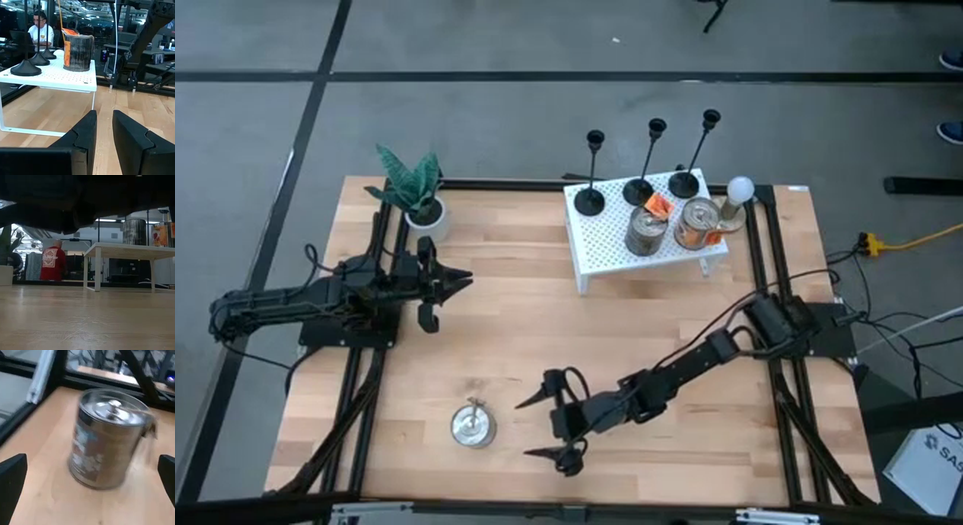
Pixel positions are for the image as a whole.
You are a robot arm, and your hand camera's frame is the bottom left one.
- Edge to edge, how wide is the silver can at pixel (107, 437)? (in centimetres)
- 7 centimetres
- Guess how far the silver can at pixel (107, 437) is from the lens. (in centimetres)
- 17 centimetres
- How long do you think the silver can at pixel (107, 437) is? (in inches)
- 4 inches
